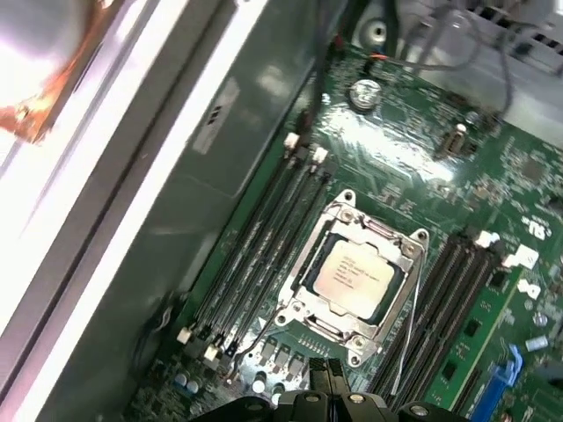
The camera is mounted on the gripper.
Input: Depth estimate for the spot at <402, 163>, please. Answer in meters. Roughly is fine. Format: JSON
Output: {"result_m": 0.23}
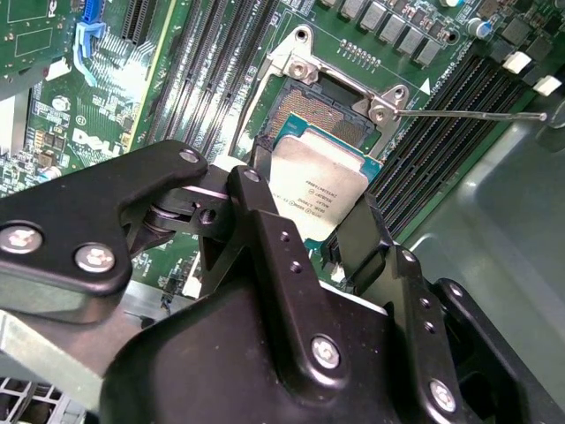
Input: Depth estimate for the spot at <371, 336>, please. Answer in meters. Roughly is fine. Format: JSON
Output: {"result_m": 0.09}
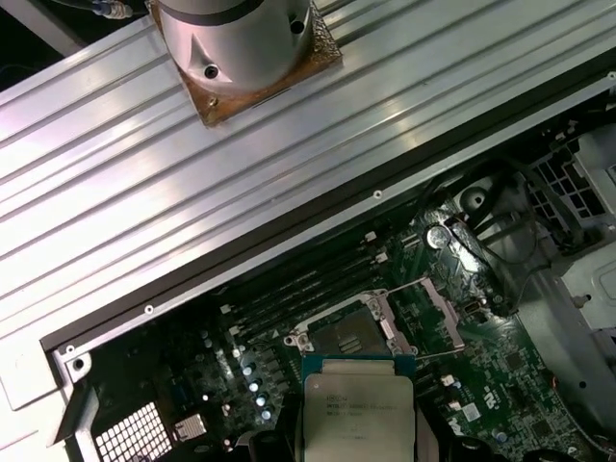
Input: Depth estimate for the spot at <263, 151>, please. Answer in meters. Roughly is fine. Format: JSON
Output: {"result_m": 0.30}
